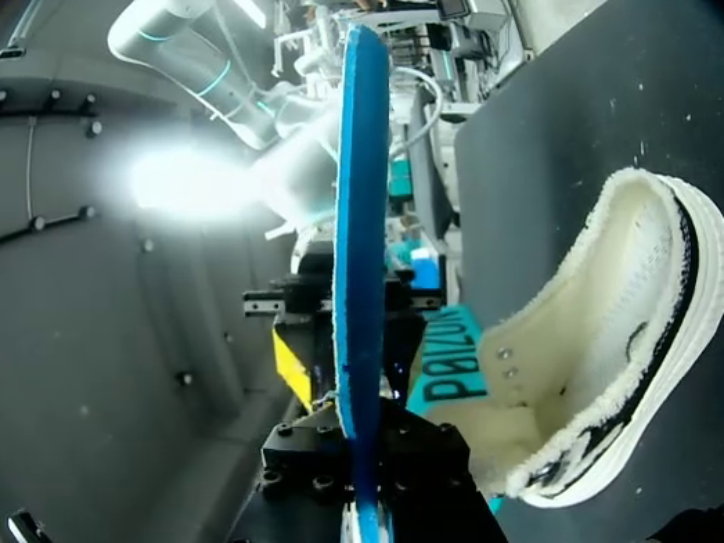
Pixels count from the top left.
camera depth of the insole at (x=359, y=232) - 2.5 in.
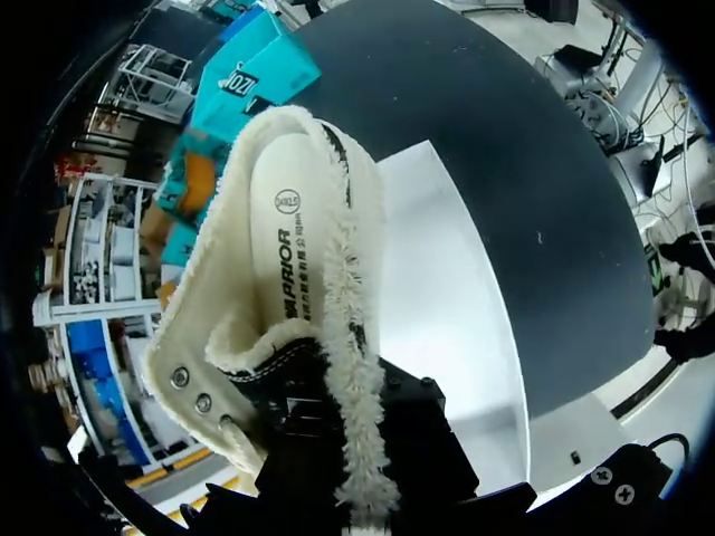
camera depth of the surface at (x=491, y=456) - 10.3 in.
